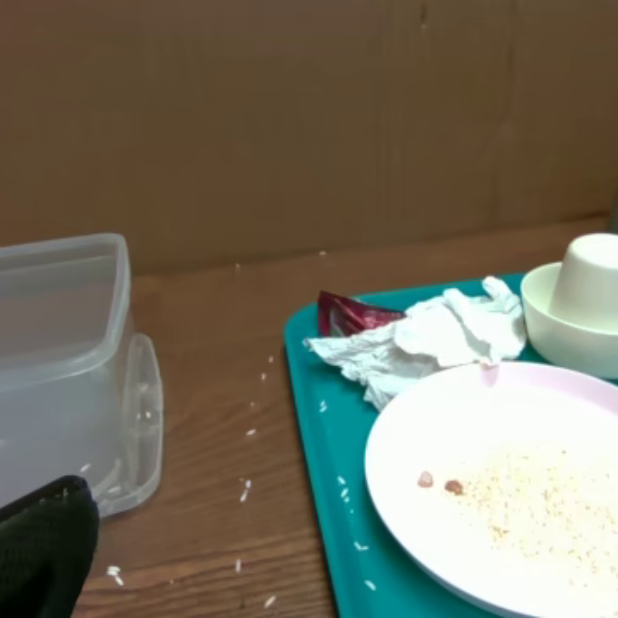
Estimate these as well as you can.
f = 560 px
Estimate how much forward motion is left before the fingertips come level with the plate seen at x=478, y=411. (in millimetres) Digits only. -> 227
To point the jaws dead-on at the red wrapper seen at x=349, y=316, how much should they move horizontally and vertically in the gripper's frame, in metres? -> 0.011 to the left, 0.121 down
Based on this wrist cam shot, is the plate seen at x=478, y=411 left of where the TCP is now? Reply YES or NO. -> NO
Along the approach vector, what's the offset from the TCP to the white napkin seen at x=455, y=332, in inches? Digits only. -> 11.6
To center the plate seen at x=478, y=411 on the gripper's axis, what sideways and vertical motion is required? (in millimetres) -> 75 to the right, 146 down
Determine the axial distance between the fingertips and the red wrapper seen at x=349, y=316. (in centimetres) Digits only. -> 31.4
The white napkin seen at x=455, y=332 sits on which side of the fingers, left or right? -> right
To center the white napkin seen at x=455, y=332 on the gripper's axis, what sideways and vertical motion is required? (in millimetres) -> 68 to the right, 124 down
